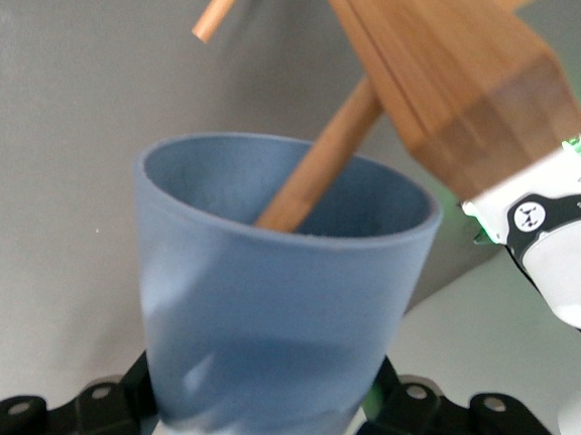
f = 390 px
Question: What's the z-distance of the spot at [454, 227] from the camera? Use m. Digits only.
Answer: 0.68

Question: Distance of the cup at [281, 324] from the lens? Use m. Digits only.
Answer: 0.08

Question: Going by depth from the camera, is the spot at [318, 46] the nearer one relative to the spot at [402, 244]? True or false?
Answer: False

Question: What depth would a depth sensor at the camera report for the spot at [421, 419]? Use m. Digits only.
Answer: 0.10

Question: How far back from the lens is the spot at [239, 312]? Use m. Digits only.
Answer: 0.08

Question: The cup at [281, 324] is how far from the spot at [402, 244]? Use m. Digits only.
Answer: 0.03

Question: What's the straight distance from the spot at [318, 46] over to the spot at [421, 419]? Use m. Digits only.
Answer: 0.38

